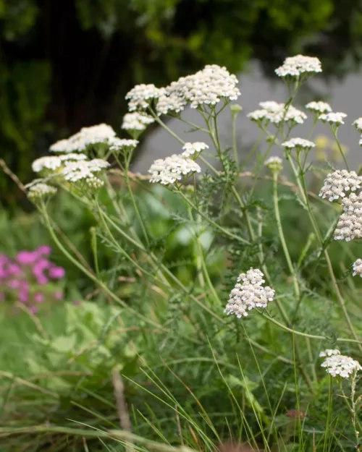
Can you estimate how wide the green stem at column 93, row 276 actually is in centimetres? Answer in JSON. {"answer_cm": 0.4}
What's your best estimate of how long the clump of yarrow at column 185, row 92 is in centimetres? Answer in JSON. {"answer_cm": 9.7}
Let's figure out how wide the green plant stalk at column 289, row 264 is. Use centimetres. Answer in JSON. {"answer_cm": 0.4}
Say the depth of the green stem at column 93, row 276. Use centimetres. Answer in JSON. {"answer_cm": 91.3}
